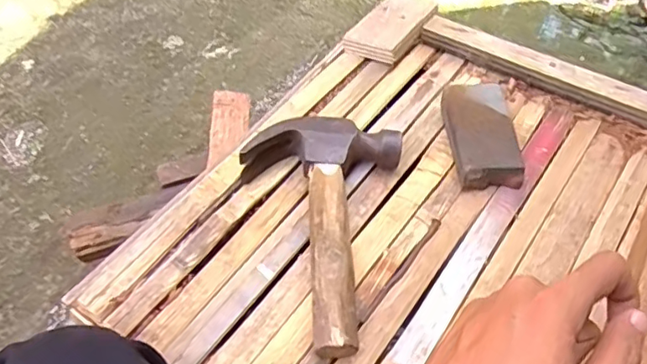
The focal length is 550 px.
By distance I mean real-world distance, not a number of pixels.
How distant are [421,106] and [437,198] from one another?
0.330 feet

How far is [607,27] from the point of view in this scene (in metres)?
1.23

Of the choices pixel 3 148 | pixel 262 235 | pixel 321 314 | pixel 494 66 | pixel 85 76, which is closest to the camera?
pixel 321 314

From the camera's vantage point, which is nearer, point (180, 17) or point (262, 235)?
point (262, 235)

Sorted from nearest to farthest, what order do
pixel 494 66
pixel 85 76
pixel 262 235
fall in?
pixel 262 235, pixel 494 66, pixel 85 76

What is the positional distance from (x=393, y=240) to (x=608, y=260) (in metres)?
0.17

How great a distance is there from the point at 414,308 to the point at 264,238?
0.12m

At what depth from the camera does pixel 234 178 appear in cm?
44.6

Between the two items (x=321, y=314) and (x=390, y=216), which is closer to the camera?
(x=321, y=314)

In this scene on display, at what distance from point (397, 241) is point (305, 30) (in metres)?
0.92

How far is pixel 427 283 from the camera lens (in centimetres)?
39.7

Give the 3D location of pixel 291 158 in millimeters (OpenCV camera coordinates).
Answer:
(-27, -20, 457)

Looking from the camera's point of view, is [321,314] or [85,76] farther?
[85,76]

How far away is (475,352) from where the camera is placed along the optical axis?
0.871 ft

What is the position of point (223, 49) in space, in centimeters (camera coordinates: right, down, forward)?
(-21.7, -28.5, 119.8)

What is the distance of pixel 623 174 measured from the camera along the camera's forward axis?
1.479 ft

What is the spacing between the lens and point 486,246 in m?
0.41

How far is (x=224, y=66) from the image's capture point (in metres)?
1.16

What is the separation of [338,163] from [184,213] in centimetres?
12.5

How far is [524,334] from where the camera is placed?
0.846 ft

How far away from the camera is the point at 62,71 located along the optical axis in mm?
1166

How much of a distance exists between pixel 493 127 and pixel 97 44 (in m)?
1.03

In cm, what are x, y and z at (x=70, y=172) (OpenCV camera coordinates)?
(-45.3, -1.7, 99.3)
